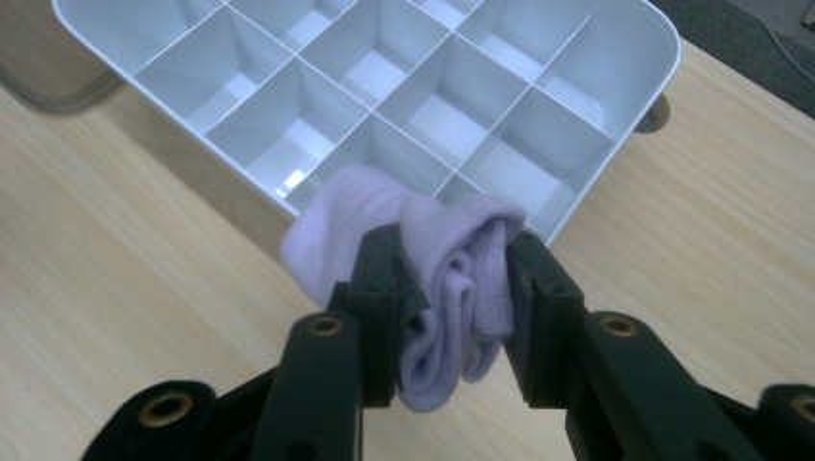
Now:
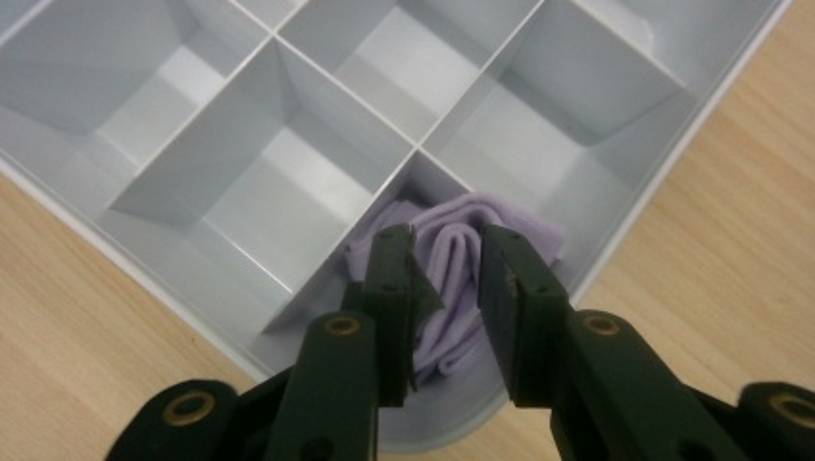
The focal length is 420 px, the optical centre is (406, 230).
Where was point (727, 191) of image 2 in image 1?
[660, 212]
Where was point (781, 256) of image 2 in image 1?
[701, 256]
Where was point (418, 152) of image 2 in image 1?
[455, 175]
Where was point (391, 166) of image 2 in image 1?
[434, 189]
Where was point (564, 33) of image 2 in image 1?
[539, 110]
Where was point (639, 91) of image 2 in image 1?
[587, 143]
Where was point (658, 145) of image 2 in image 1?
[594, 170]
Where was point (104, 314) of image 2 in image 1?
[245, 283]
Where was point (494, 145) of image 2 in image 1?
[500, 180]
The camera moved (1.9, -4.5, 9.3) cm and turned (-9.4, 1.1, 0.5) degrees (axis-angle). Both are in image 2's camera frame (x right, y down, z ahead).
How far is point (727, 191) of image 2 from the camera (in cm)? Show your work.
In image 1: (660, 212)
Lens distortion: small
Without the rotation = (660, 212) rotated by (9.4, -1.1, -0.5) degrees = (654, 140)
Shift in x = 654 - 727 = -73 px
Pixels from centre = 654 - 406 = 248 px
Depth = (focal length × move right - pixels from centre × move ahead) / shift = (420 × 1.9 - 248 × 9.3) / (-73) = (798 - 2306.4) / (-73) = -1508.4 / (-73) = 20.7 cm
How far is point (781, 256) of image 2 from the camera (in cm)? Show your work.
In image 1: (701, 256)
Lens distortion: small
Without the rotation = (701, 256) rotated by (9.4, -1.1, -0.5) degrees = (690, 184)
Shift in x = 690 - 781 = -91 px
Pixels from centre = 690 - 406 = 284 px
Depth = (focal length × move right - pixels from centre × move ahead) / shift = (420 × 1.9 - 284 × 9.3) / (-91) = (798 - 2641.2) / (-91) = -1843.2 / (-91) = 20.3 cm
